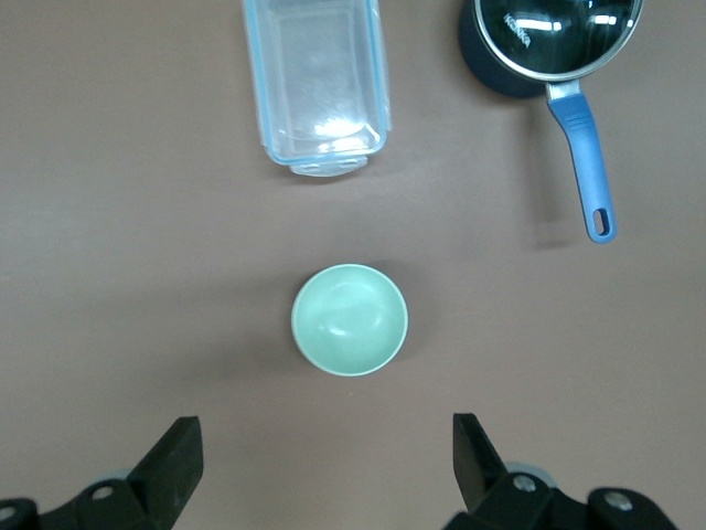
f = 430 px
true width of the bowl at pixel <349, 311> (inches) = 5.5
